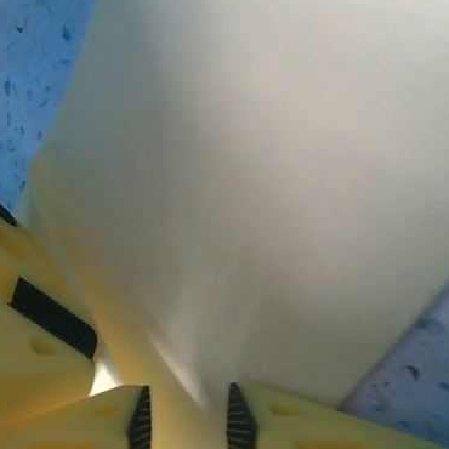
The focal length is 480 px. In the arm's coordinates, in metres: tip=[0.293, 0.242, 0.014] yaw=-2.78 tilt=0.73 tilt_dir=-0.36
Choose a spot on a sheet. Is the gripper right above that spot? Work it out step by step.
Sheet: pixel (316, 154)
Spot straight below the gripper: (210, 397)
Error right in the picture ≈ 0.023 m
Error up in the picture ≈ 0.048 m
Picture right, in the arm's axes = (cos(yaw), sin(yaw)) = (cos(-2.78), sin(-2.78)) = (-0.935, -0.354)
Picture up, in the arm's axes = (-sin(yaw), cos(yaw)) = (0.354, -0.935)
Move = error right × picture right + error up × picture up = 0.023 × (-0.935, -0.354) + 0.048 × (0.354, -0.935) = (-0.005, -0.053) m
Goal = tip + move = (0.293, 0.242) + (-0.005, -0.053) = (0.288, 0.189) m
Distance to move = √((-0.005)² + (-0.053)²) = 0.053 m
Lined up (within 0.02 m)? 0.053 ≥ 0.02, so no
